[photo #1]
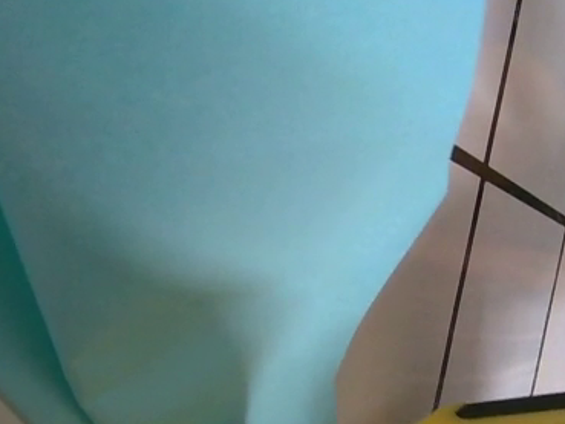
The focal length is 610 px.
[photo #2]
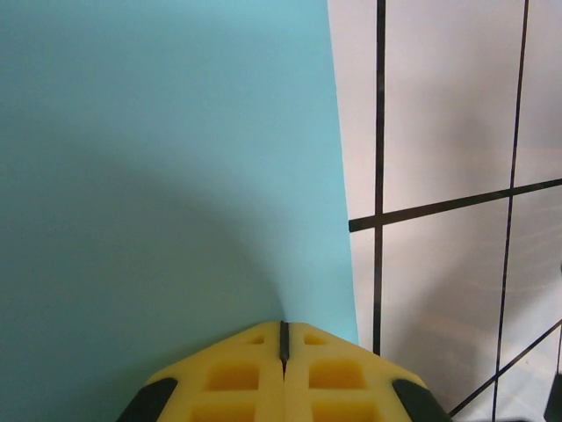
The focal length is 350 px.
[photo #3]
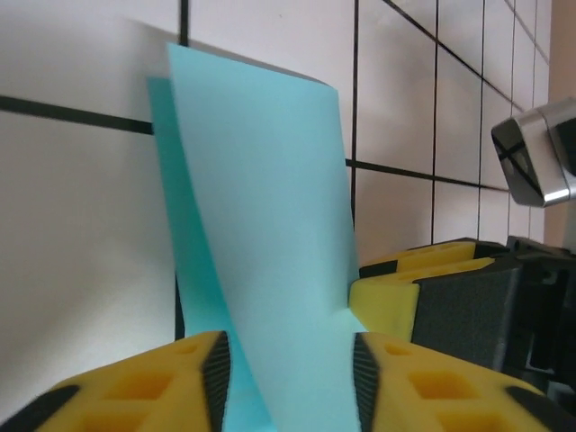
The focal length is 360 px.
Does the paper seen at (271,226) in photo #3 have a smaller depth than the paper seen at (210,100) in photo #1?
No.
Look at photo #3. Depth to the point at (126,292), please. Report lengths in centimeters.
11.0 cm.
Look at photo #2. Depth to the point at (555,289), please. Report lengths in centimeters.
22.7 cm.
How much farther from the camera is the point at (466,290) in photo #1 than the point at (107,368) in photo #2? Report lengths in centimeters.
9.8 cm.
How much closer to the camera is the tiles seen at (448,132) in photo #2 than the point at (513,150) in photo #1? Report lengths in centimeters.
5.1 cm.
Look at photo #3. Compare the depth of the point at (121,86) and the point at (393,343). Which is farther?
The point at (121,86).
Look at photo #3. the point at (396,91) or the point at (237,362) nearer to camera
The point at (237,362).
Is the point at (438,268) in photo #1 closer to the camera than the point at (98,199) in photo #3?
No.
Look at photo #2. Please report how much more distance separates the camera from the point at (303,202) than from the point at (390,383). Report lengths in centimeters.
3.3 cm.
